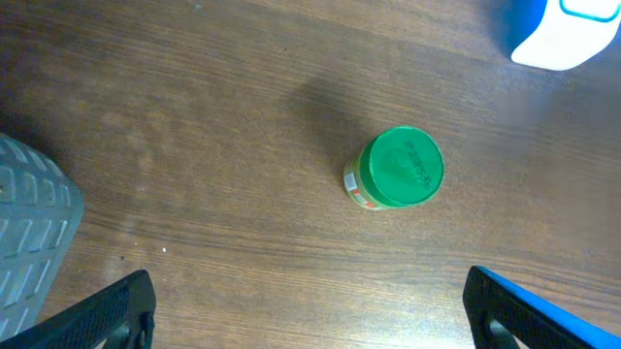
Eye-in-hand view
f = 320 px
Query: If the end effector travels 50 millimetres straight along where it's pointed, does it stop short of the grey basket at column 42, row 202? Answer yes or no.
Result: yes
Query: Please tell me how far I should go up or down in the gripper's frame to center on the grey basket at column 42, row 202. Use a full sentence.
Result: In the end effector's frame, the vertical correction needed to align with the grey basket at column 42, row 202 is 37 millimetres down.
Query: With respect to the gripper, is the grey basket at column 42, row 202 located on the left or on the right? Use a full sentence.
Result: Relative to the gripper, the grey basket at column 42, row 202 is on the left.
